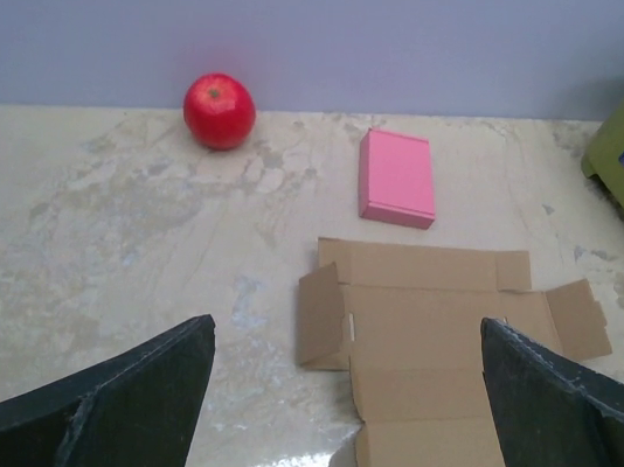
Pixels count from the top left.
Query: Which way — left or right — should the gripper slide to line up with the paper box at (395, 181)?
Result: right
Query: The cardboard at (390, 313) left or right of gripper?
Result: right
Query: From the paper box at (395, 181), is the cardboard at (390, 313) down or up in the frame?
Result: down
